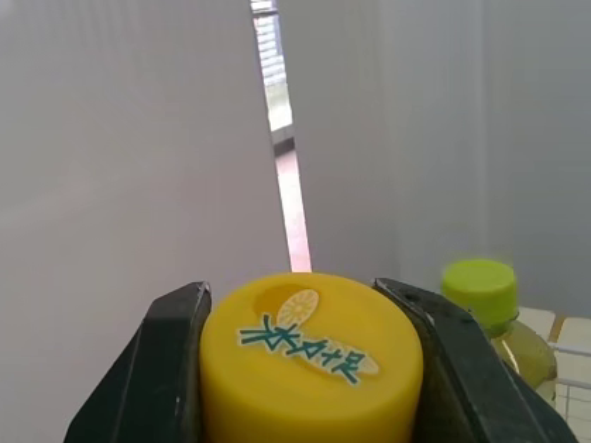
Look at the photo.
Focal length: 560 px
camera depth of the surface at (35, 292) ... 0.617 m
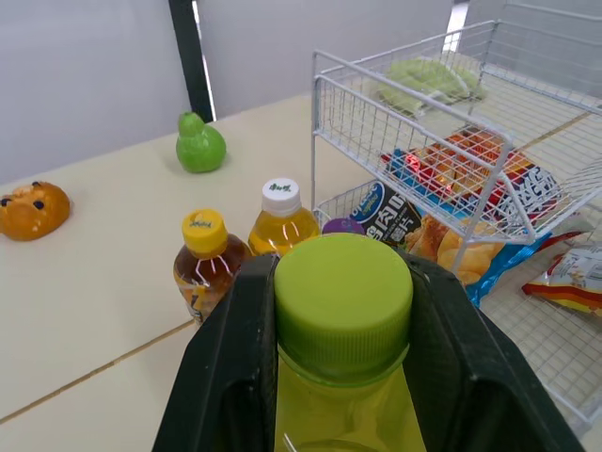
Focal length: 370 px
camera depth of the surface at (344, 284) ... 0.080 m
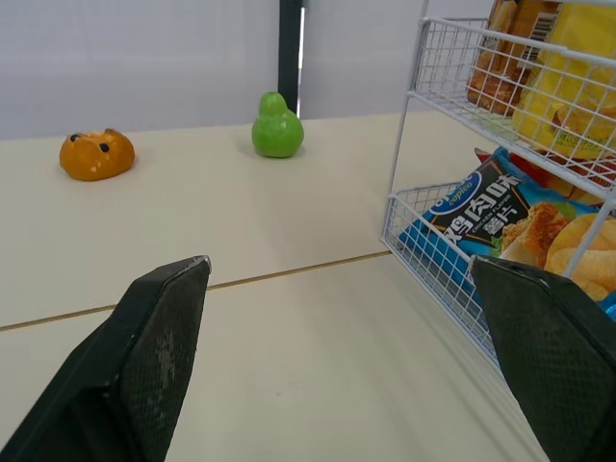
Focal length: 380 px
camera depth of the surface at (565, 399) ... 0.067 m
